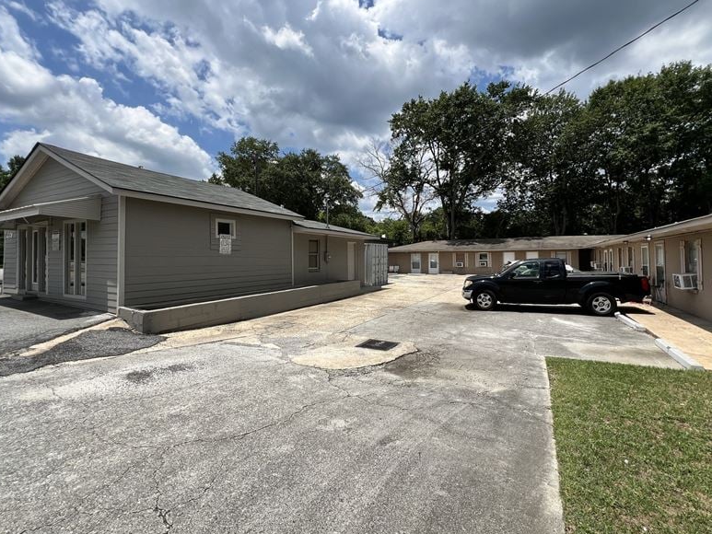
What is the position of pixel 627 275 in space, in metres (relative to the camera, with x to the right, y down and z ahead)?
(8.16, 0.24, 10.40)

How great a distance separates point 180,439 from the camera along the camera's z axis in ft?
10.9

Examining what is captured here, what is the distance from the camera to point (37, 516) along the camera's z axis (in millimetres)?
2327

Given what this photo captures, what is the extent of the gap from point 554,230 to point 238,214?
43629 millimetres

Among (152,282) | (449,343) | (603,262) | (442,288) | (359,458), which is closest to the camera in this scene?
(359,458)

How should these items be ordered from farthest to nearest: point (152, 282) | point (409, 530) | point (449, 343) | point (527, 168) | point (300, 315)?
point (527, 168) > point (300, 315) > point (152, 282) > point (449, 343) > point (409, 530)

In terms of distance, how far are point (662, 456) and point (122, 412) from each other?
513cm

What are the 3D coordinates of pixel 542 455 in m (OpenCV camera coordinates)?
(1.60, 1.61, 3.06)

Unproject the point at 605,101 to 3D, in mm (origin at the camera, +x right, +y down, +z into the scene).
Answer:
(27345, -18171, 37132)

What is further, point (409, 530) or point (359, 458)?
point (359, 458)

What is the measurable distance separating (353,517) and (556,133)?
1927 inches

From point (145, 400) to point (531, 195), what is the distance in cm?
4818

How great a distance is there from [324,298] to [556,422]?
10.6m

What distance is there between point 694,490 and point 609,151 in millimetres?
43620

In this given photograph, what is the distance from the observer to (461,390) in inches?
181

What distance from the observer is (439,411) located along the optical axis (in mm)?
3970

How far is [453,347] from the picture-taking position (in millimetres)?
6824

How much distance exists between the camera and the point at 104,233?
28.4 feet

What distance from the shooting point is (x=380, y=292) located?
17527 millimetres

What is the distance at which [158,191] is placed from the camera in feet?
29.5

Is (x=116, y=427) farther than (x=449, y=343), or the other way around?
(x=449, y=343)

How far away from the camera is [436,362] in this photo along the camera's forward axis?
5.85 meters

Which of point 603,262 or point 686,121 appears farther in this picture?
point 686,121
